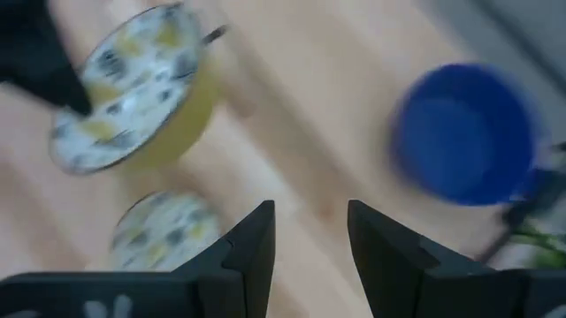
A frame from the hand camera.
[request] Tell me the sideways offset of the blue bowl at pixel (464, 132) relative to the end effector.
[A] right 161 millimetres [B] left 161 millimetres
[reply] A
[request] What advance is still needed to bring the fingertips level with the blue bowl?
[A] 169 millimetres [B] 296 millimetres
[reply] A
